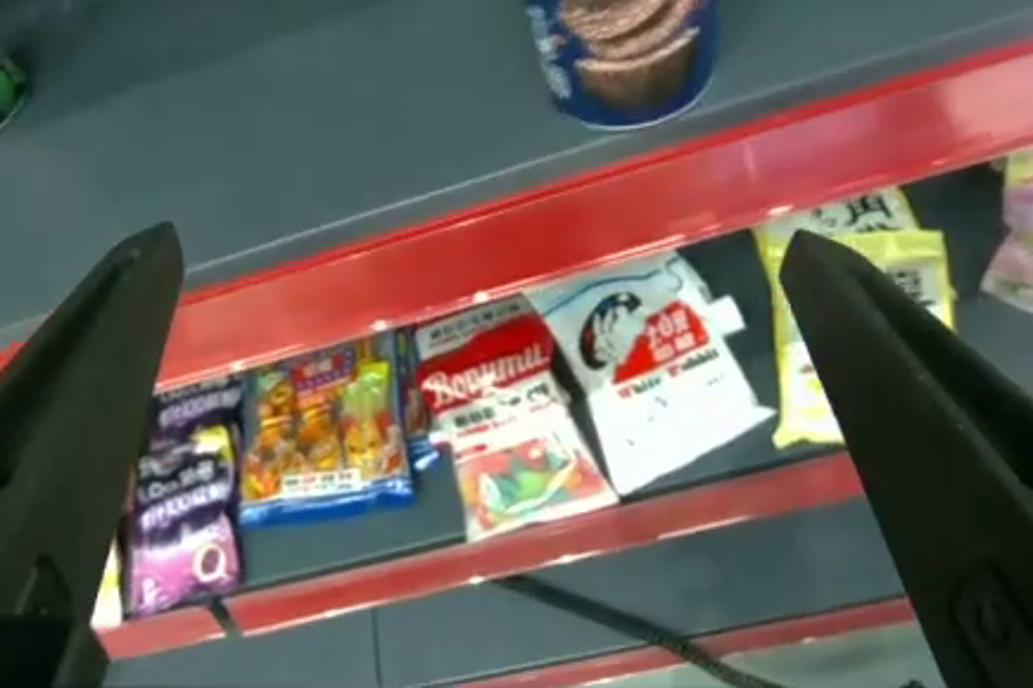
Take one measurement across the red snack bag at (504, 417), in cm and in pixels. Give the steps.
Real size ≈ 10.7 cm
Opposite edges: (441, 438), (563, 399)
Size in the image = sqrt((563 - 441)^2 + (438 - 399)^2) = 128 px
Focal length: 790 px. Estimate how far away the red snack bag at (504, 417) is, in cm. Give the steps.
Depth = focal length * real size / size in the image = 790 * 10.7 / 128 = 66.0 cm
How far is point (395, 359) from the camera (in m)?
0.72
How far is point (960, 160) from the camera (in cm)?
28.3
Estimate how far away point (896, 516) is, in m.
0.10
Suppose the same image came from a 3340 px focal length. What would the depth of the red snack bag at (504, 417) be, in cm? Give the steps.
Depth = focal length * real size / size in the image = 3340 * 10.7 / 128 = 279.2 cm
